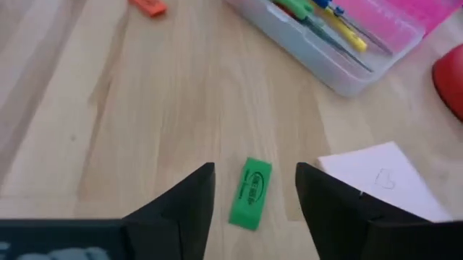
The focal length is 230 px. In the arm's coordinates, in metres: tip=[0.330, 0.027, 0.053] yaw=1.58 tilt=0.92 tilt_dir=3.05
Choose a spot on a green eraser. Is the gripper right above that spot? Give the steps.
Green eraser: at (250, 193)
Spot straight below the gripper: (237, 203)
Offset right in the image ≈ 0.009 m
Offset up in the image ≈ 0.007 m
Image right, in the arm's axes = (cos(yaw), sin(yaw)) = (cos(1.58), sin(1.58)) = (-0.009, 1.000)
Image up, in the arm's axes = (-sin(yaw), cos(yaw)) = (-1.000, -0.009)
Move = offset right × image right + offset up × image up = 0.009 × (-0.009, 1.000) + 0.007 × (-1.000, -0.009) = (-0.007, 0.009) m
New position = tip + move = (0.330, 0.027) + (-0.007, 0.009) = (0.323, 0.036) m
Distance to move = √((-0.007)² + 0.009²) = 0.011 m
Lined up (within 0.02 m)? 0.011 < 0.02, so yes
